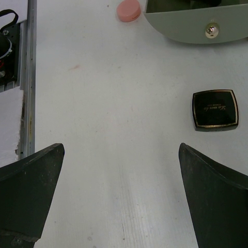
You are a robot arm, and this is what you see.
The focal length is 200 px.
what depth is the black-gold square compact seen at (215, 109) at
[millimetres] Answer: Roughly 315 mm
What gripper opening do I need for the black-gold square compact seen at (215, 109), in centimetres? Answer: Roughly 6.6 cm
